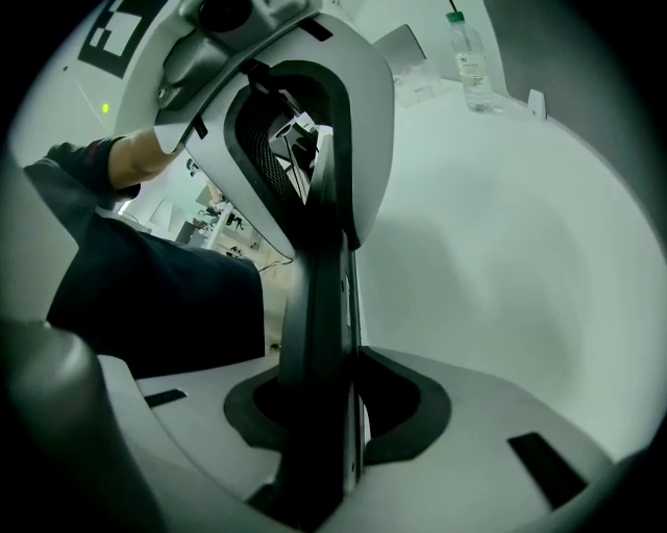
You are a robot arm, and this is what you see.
Give me the range from the camera to the point at 459,253. Report lengths in cm.
Answer: 16.1 centimeters
In this picture, how far from the camera is the point at 396,229? Report lengths in cm.
Answer: 22.5 centimeters
What's the camera-distance offset of the point at 398,246 beyond the point at 429,305? Report lengths in cm.
Answer: 5.0 centimeters
What is the distance between the point at 417,193 and the point at 459,253, measured point to point? Report lengths in cm.
Answer: 12.3 centimeters
